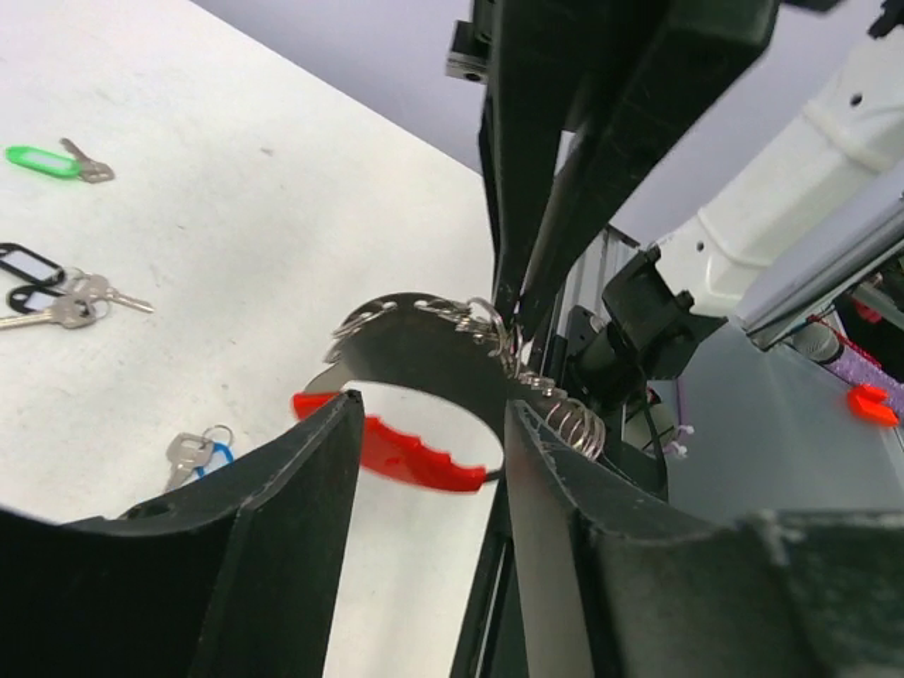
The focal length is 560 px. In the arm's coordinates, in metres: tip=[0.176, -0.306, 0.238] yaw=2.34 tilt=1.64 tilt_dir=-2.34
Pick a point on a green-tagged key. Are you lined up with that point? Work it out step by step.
Green-tagged key: pixel (58, 165)
Spot straight below the gripper: (266, 633)
Offset right in the picture ≈ -0.230 m
Offset up in the picture ≈ 0.291 m
Picture right, in the arm's axes = (cos(yaw), sin(yaw)) = (cos(2.34), sin(2.34)) = (-0.696, 0.718)
Picture up, in the arm's axes = (-sin(yaw), cos(yaw)) = (-0.718, -0.696)
Move = offset right × picture right + offset up × picture up = -0.230 × (-0.696, 0.718) + 0.291 × (-0.718, -0.696) = (-0.049, -0.368) m
Target = tip + move = (0.176, -0.306) + (-0.049, -0.368) = (0.127, -0.674) m
Distance to move = √((-0.049)² + (-0.368)²) = 0.371 m
Lined up (within 0.02 m)? 0.371 ≥ 0.02, so no
